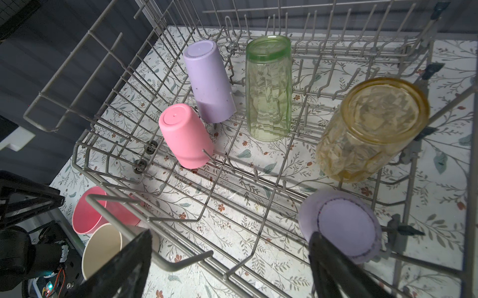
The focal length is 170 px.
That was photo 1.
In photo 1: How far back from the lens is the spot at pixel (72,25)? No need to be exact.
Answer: 52 centimetres
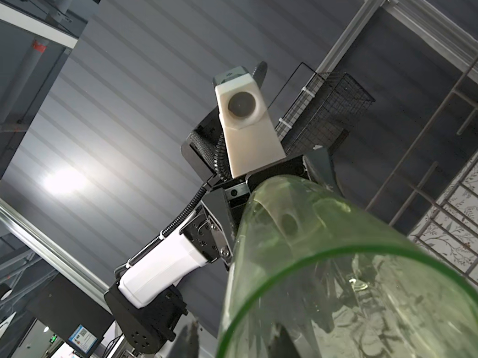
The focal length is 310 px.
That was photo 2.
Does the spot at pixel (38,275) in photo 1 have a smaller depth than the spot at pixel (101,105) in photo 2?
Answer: Yes
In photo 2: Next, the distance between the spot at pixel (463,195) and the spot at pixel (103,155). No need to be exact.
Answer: 85 centimetres
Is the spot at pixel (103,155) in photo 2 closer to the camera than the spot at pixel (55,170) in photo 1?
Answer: No
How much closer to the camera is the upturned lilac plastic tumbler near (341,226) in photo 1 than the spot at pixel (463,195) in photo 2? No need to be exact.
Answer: 49 centimetres
